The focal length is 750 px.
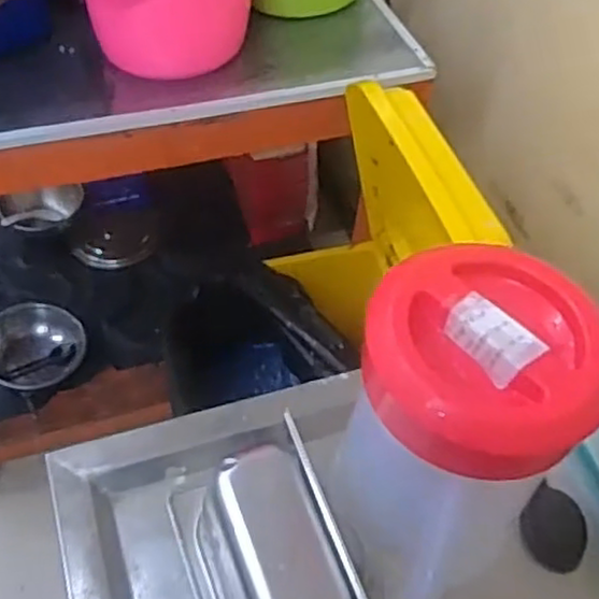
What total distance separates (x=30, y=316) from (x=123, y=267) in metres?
0.256

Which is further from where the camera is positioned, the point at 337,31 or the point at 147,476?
the point at 337,31

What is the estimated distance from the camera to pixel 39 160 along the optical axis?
2.929 feet

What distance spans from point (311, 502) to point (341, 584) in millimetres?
51

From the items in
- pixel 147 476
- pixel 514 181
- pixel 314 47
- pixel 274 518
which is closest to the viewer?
pixel 274 518

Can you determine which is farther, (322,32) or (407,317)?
(322,32)

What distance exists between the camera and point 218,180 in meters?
1.581

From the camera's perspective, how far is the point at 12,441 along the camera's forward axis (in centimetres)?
134.6

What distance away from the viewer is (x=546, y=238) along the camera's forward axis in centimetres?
117.7

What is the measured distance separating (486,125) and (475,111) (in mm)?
37

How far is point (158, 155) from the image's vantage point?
0.901 m

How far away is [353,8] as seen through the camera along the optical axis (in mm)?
1077

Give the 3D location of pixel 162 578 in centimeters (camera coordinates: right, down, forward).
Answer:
(-10.0, 20.2, 54.7)

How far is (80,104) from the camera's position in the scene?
2.928 ft

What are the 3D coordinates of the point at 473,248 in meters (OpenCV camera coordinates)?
(0.096, -0.029, 0.430)

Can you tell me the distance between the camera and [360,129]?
0.998m

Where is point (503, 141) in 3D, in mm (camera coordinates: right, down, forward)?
(325, -255, 1230)

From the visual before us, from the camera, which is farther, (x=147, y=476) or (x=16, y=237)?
(x=16, y=237)

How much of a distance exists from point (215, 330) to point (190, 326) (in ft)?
0.289

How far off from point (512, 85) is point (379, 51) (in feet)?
0.768

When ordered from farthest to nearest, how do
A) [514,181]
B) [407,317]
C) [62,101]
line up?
1. [514,181]
2. [62,101]
3. [407,317]

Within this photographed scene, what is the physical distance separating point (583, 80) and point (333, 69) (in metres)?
0.334

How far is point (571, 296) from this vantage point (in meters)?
0.416
